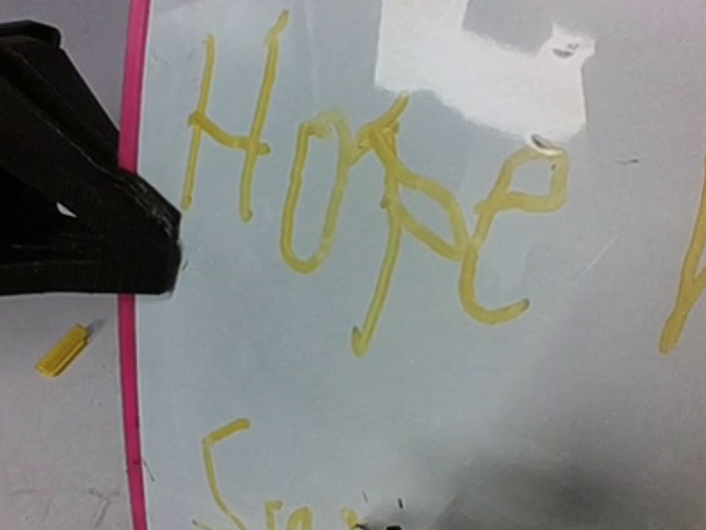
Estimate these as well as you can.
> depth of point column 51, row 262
Point column 51, row 262 lies at roughly 14.4 centimetres from the camera.
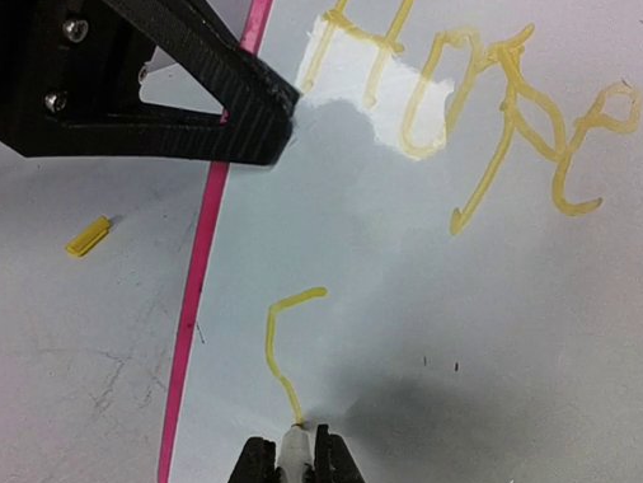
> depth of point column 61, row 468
Point column 61, row 468 lies at roughly 20.6 centimetres from the camera.
